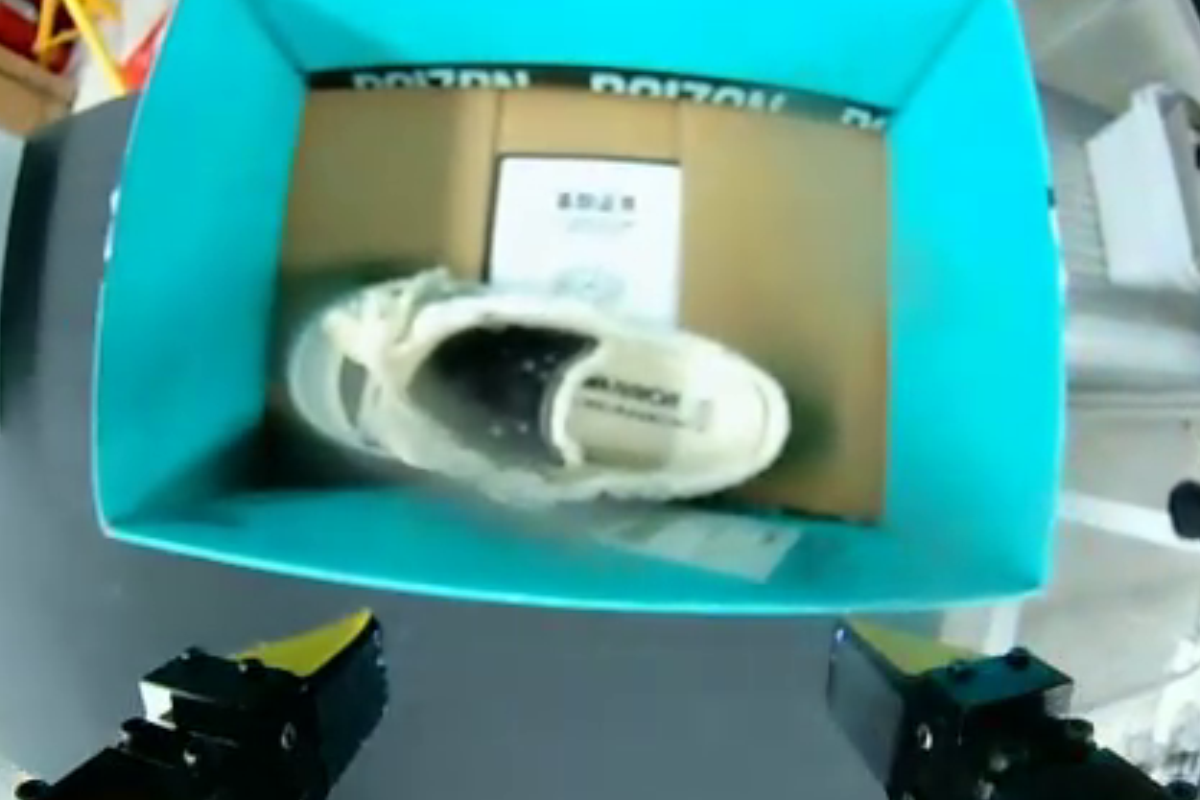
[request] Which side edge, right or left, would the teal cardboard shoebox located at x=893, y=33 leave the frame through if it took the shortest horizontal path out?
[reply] right
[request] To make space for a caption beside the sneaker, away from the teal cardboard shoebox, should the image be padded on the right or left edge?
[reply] left
